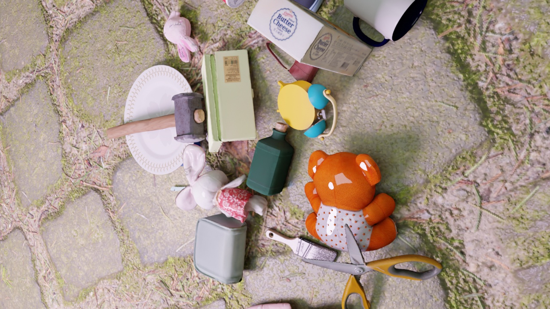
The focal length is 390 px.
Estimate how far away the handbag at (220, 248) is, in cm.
81.3
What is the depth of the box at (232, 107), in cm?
76.2
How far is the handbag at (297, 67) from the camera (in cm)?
72.3
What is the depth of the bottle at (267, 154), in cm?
73.7
